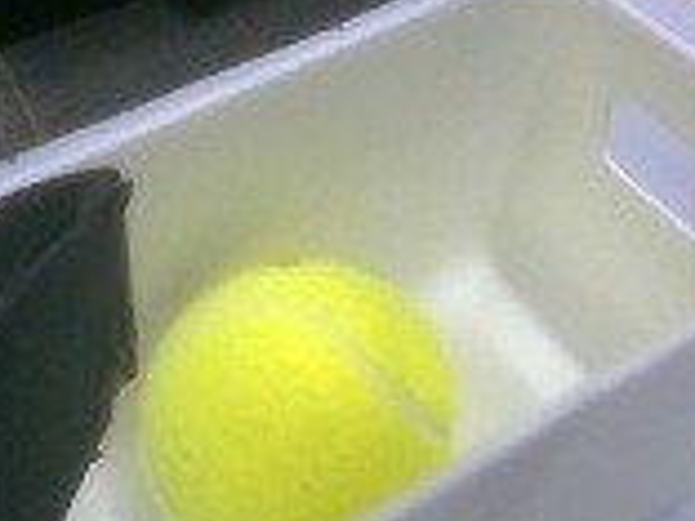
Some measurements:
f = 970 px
Operator: Where in the image can you see a bright yellow felt tennis ball? It may not be in the frame, in which case answer "NOT_FOUND".
Robot: [296, 398]
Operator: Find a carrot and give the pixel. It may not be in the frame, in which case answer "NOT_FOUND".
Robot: NOT_FOUND
